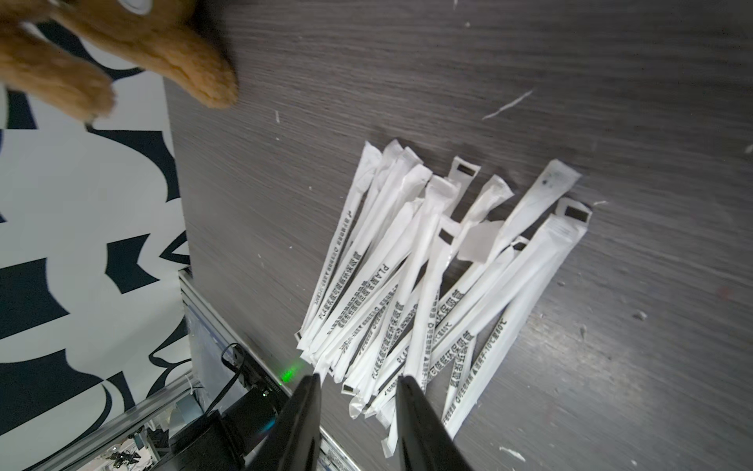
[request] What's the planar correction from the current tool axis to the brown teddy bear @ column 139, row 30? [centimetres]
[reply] Left: 17.2 cm / up: 13.0 cm
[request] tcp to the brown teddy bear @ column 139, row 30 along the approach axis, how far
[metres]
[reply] 0.182 m
